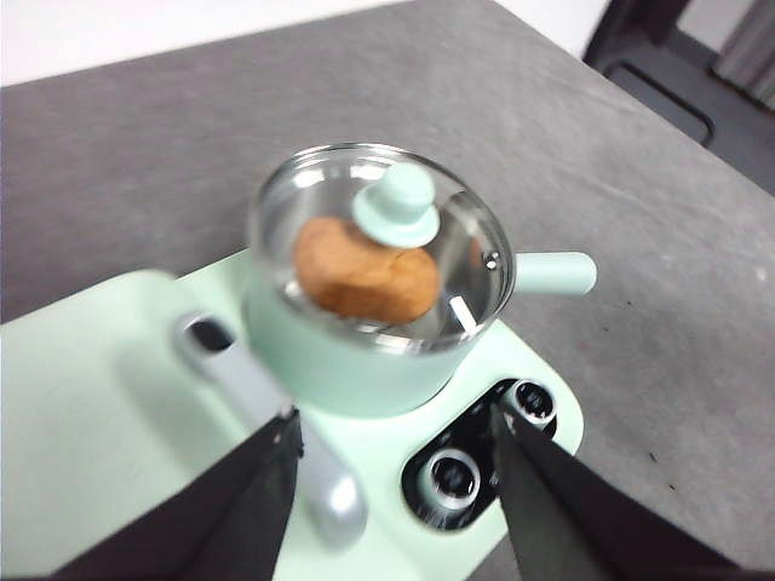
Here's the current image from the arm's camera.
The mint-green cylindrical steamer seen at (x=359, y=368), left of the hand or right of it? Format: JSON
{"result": "left"}
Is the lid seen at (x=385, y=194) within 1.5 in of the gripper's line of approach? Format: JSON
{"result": true}
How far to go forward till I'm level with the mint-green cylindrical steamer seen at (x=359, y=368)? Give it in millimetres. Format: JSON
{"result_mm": 151}
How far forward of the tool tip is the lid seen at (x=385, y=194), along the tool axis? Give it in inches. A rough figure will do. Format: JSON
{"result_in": 7}
